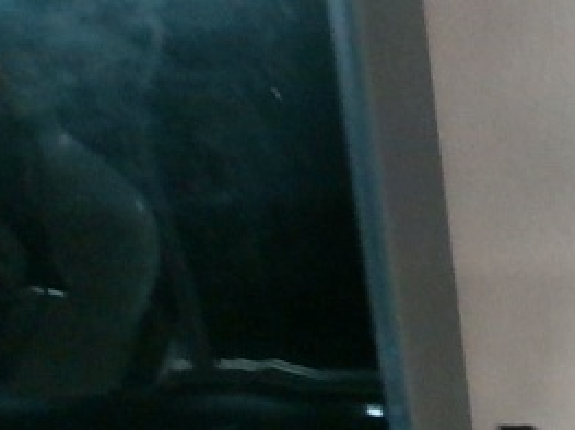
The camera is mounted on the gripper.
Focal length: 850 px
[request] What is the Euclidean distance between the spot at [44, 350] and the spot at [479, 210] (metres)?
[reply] I get 0.145 m.
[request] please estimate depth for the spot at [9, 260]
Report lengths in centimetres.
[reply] Approximately 27.5 cm.
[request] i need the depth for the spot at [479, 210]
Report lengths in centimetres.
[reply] Somewhere near 23.3 cm.
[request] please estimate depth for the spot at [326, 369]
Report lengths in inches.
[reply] 10.0 in, roughly.
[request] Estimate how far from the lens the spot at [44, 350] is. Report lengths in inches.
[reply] Roughly 11.2 in.
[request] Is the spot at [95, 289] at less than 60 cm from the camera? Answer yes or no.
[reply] yes
